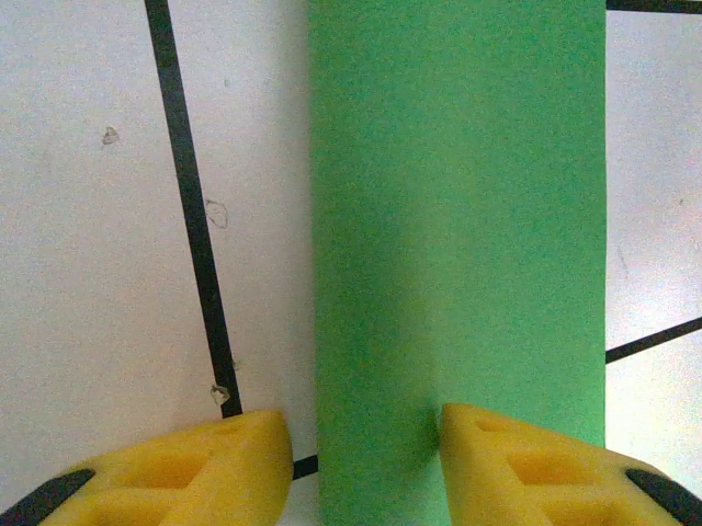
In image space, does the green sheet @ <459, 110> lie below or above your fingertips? Above.
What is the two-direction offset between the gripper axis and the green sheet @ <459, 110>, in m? 0.02 m to the right; 0.06 m up.
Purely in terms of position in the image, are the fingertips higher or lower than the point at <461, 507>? Higher.
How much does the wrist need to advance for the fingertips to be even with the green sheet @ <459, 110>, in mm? Approx. 34 mm.
